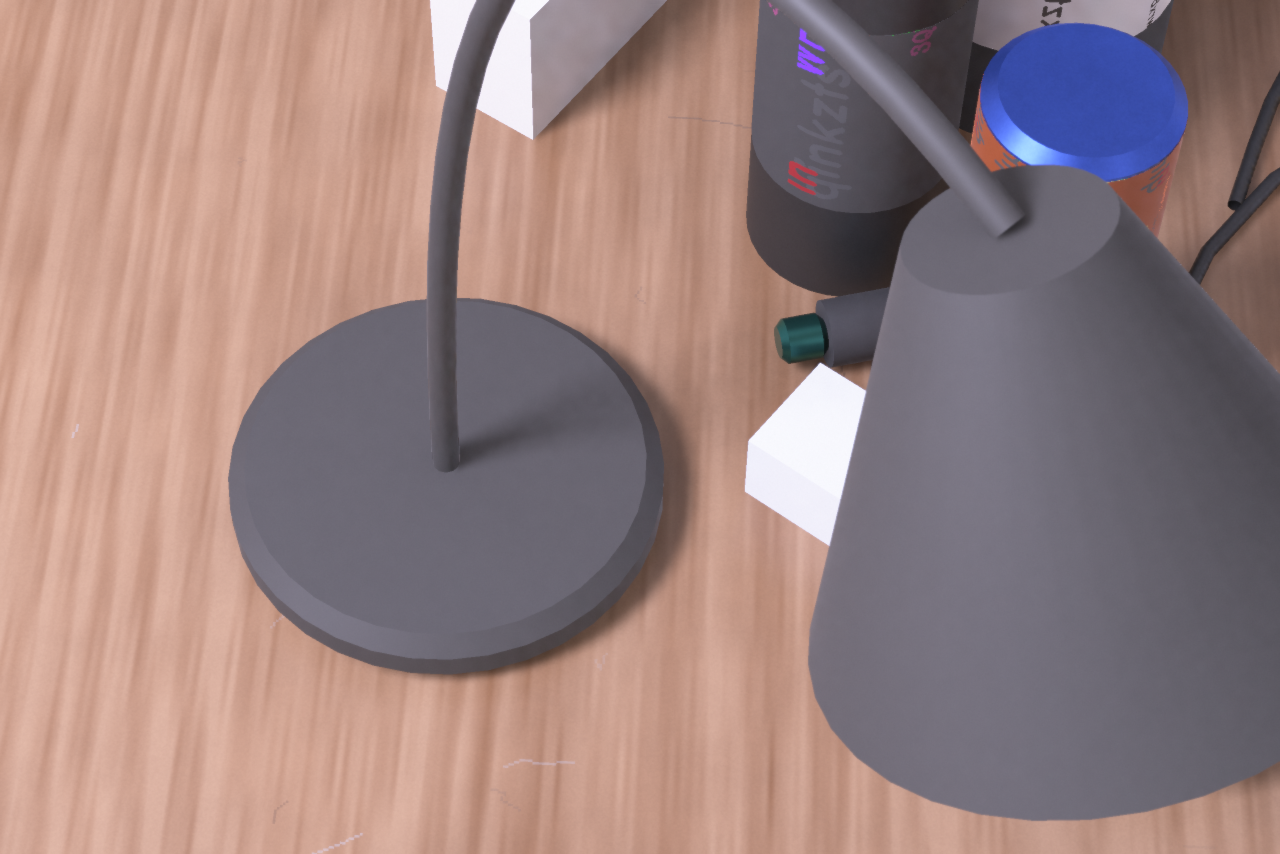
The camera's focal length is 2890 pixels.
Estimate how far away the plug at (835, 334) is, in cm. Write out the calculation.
Real span ≈ 2.0 cm
Opposite edges: (829, 298), (841, 365)
Span in pixels = √((841 − 829)² + (365 − 298)²) = 68 px
Depth = focal length × real span / span in pixels = 2890 × 2.0 / 68 = 85.0 cm
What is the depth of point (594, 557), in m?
0.790
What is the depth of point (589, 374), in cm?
82.5
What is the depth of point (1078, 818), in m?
0.525
